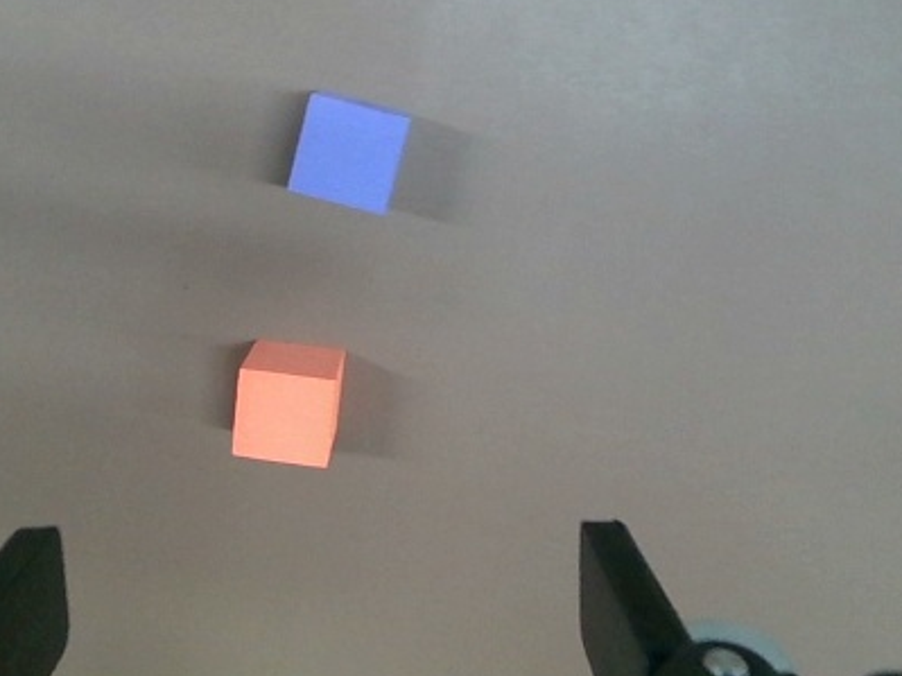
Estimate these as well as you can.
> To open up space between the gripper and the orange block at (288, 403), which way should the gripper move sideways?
right
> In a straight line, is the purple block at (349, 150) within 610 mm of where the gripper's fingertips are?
yep
